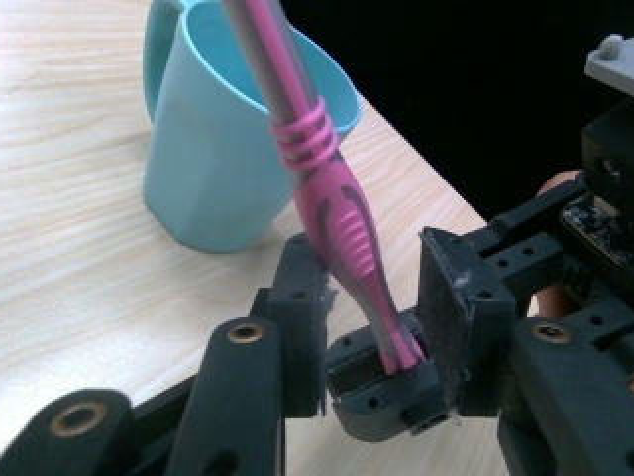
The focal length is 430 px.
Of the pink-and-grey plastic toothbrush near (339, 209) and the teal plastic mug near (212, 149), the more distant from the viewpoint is the teal plastic mug.
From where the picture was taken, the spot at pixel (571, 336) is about 7 cm away.
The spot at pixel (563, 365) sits 6 cm from the camera.
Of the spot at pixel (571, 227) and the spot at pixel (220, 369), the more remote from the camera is the spot at pixel (571, 227).
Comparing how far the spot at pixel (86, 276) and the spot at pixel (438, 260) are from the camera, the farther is the spot at pixel (86, 276).
